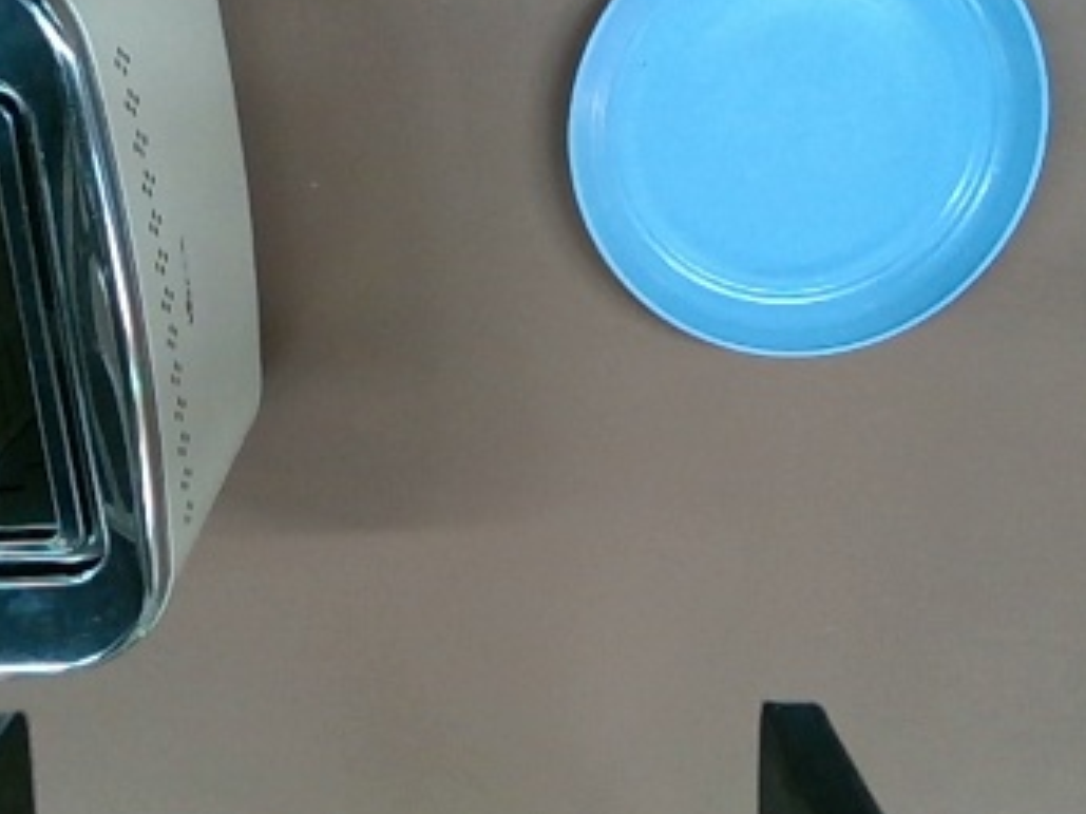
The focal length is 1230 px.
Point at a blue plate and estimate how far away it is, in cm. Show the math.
Position in the image: (812, 118)
Edge pixels: (568, 121), (1049, 121)
Size in the image = 1049 - 568 = 481 px
True size ≈ 20.0 cm
Distance = focal length * true size / size in the image = 1230 * 20.0 / 481 = 51.1 cm
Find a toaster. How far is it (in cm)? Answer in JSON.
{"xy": [156, 226], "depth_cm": 39.9}
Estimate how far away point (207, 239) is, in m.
0.460
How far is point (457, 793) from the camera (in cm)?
64.7
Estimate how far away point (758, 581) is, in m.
0.603
